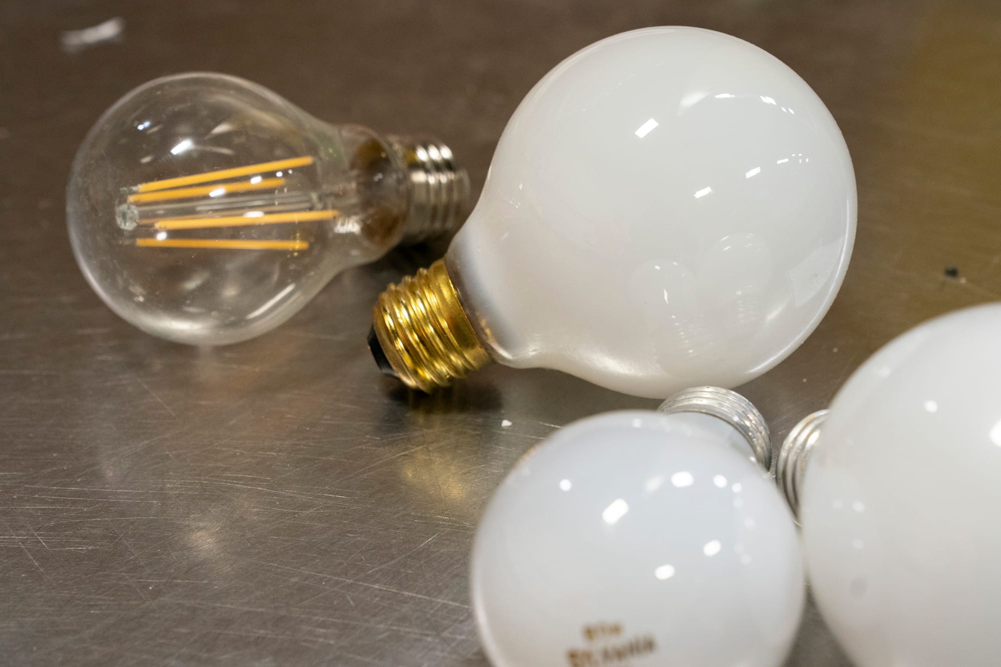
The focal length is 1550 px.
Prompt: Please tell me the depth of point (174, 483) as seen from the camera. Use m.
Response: It's roughly 0.371 m from the lens.

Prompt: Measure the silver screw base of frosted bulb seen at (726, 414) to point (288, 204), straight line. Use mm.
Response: About 126 mm apart.

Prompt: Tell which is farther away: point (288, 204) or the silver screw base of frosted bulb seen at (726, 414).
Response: Point (288, 204) is further.

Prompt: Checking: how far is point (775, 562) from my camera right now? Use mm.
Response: Maybe 283 mm.

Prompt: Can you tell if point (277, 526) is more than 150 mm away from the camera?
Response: Yes

